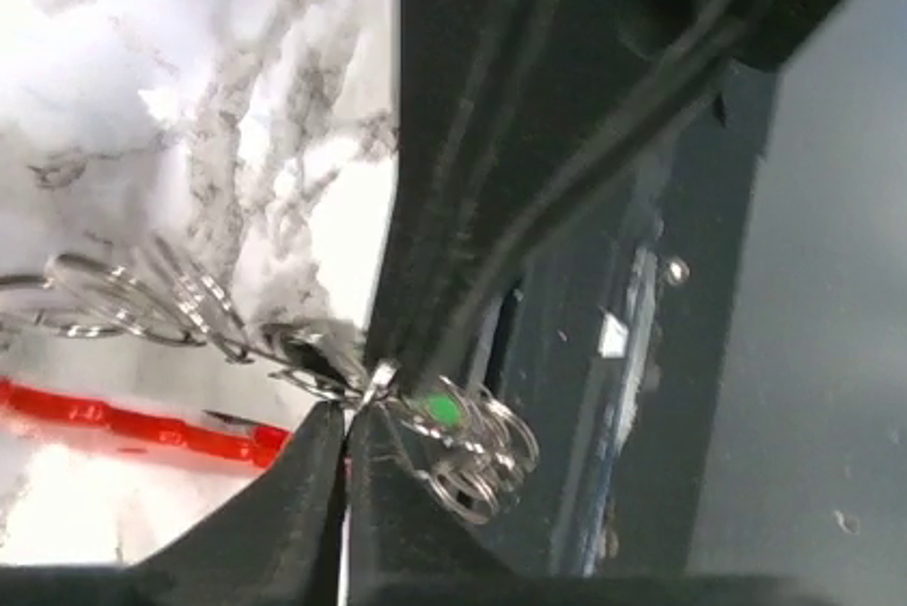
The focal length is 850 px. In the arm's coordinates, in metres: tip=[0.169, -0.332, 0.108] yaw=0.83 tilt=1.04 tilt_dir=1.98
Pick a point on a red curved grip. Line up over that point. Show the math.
Red curved grip: pixel (93, 425)
Spot straight below the gripper: (167, 399)
Offset right in the image ≈ -0.019 m
Offset up in the image ≈ -0.006 m
Image right, in the arm's axes = (cos(yaw), sin(yaw)) = (cos(0.83), sin(0.83)) = (0.675, 0.738)
Image up, in the arm's axes = (-sin(yaw), cos(yaw)) = (-0.738, 0.675)
Move = offset right × image right + offset up × image up = -0.019 × (0.675, 0.738) + (-0.006) × (-0.738, 0.675) = (-0.008, -0.018) m
Goal = tip + move = (0.169, -0.332) + (-0.008, -0.018) = (0.161, -0.350) m
Distance to move = √((-0.008)² + (-0.018)²) = 0.01970 m
Lined up before the move (within 0.02 m)? 0.01970 < 0.02, so yes
